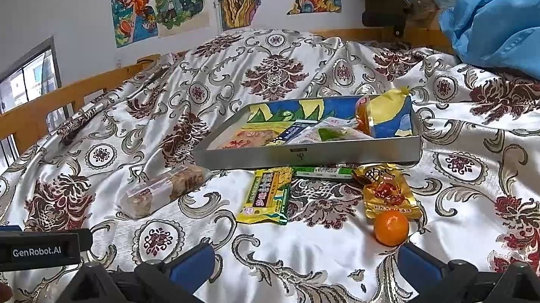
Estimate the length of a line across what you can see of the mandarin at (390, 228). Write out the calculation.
True span ~ 3.4 cm
Edges: (373, 229), (409, 227)
Span in pixels = sqrt((409 - 373)**2 + (229 - 227)**2) = 36 px
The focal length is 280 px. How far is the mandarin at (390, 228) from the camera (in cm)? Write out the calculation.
Distance = focal length * true span / span in pixels = 280 * 3.4 / 36 = 26.4 cm
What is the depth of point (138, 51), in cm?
109.0
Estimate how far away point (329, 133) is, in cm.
38.7
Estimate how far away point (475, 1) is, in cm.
49.1
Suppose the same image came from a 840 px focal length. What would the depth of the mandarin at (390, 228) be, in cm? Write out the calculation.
Distance = focal length * true span / span in pixels = 840 * 3.4 / 36 = 79.3 cm
